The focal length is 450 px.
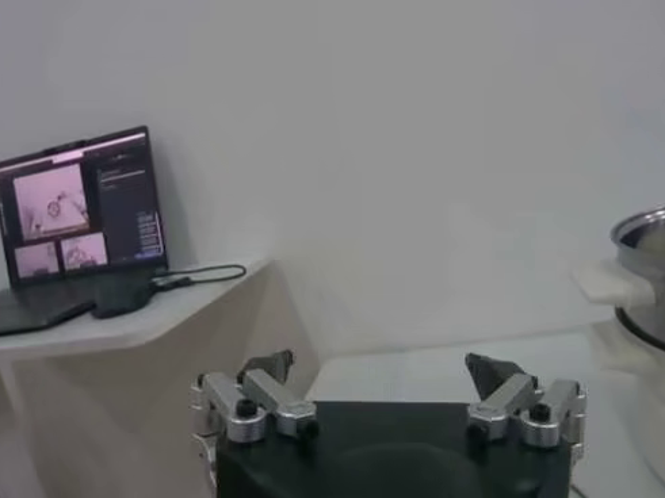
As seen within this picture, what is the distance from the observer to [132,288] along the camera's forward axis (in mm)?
588

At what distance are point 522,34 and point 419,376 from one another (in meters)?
0.525

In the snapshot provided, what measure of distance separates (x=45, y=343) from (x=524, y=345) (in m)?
0.639

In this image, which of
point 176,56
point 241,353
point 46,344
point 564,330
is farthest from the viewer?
point 241,353

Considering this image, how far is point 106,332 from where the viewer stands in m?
0.501

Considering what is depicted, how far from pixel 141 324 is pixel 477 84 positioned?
0.563 m

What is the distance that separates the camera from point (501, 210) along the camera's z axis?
0.679 m

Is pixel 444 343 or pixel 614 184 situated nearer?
pixel 614 184

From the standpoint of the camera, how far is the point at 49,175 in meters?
0.844

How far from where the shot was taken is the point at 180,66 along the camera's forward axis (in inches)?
30.54

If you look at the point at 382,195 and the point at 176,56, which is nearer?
the point at 382,195

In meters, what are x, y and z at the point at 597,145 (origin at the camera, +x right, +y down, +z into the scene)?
(0.391, -0.152, 0.627)

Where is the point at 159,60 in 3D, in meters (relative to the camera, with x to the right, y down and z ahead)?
(-0.296, -0.324, 0.784)

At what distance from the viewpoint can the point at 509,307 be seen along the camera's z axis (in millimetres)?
702

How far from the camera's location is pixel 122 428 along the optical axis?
3.162 ft

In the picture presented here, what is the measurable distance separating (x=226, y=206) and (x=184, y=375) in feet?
1.157

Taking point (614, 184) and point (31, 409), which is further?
point (31, 409)

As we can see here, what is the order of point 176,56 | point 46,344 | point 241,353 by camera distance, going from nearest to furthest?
1. point 46,344
2. point 176,56
3. point 241,353

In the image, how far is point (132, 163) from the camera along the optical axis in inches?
31.15

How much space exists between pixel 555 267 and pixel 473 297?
0.446 ft

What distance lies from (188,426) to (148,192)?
475 millimetres

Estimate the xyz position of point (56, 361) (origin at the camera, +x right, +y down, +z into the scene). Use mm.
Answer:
(-582, 239, 975)

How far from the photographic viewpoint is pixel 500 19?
63.1 cm
